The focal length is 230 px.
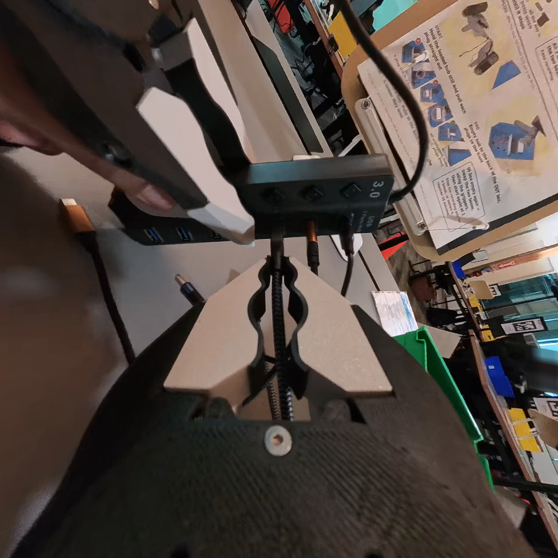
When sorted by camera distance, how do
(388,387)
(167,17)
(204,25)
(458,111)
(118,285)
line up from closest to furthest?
1. (388,387)
2. (167,17)
3. (204,25)
4. (118,285)
5. (458,111)

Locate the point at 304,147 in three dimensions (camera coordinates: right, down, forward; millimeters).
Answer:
(53, -277, 493)

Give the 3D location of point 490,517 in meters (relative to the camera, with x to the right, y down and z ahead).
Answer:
(0.039, 0.043, 0.043)

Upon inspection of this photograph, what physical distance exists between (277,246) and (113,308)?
0.368ft

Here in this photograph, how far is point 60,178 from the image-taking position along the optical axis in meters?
0.152

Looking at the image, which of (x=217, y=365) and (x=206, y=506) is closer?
(x=206, y=506)

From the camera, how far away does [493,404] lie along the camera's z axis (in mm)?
1704

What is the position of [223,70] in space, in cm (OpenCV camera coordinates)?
(-2.9, -10.9, 12.2)

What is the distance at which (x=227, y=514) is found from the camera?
0.040 meters

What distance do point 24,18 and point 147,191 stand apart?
0.054m

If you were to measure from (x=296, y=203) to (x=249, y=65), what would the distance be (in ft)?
1.471

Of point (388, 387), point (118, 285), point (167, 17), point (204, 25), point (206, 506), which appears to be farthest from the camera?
point (118, 285)

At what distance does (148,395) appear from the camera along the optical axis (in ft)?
0.203

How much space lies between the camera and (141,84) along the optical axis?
7.6 cm

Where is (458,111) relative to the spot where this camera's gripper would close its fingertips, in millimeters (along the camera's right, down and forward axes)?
(242, -212, 163)

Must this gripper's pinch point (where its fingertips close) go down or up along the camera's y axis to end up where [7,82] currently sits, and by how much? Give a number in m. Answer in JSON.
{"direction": "up", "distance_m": 0.045}

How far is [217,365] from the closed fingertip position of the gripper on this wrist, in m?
0.094

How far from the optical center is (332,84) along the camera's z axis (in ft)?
5.560

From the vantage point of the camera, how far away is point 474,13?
29.6cm

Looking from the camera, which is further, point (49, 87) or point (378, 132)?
point (378, 132)

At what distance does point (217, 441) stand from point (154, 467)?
12 mm

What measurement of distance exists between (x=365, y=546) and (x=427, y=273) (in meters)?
4.854

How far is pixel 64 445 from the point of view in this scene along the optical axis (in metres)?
0.116

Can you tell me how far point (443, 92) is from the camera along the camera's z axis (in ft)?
1.028

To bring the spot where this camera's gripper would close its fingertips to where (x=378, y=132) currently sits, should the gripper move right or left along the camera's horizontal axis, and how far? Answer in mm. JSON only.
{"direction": "right", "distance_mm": 139}

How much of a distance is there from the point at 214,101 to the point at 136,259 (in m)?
0.117

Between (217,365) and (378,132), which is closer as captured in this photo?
(217,365)
